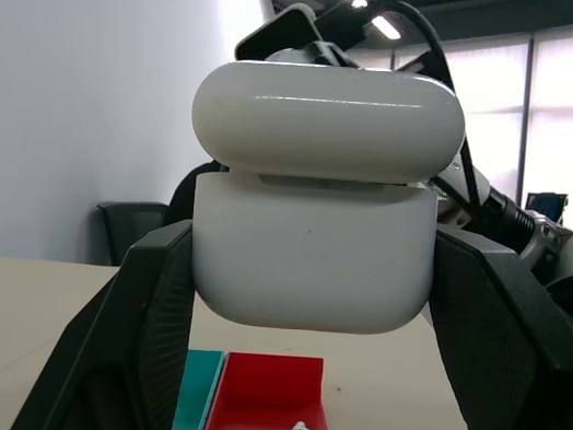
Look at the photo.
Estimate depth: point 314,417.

312 millimetres

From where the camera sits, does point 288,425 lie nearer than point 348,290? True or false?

false

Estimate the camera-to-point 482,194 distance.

280 millimetres

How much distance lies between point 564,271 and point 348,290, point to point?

280 millimetres

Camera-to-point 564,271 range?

297 millimetres

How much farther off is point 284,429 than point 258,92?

218 millimetres

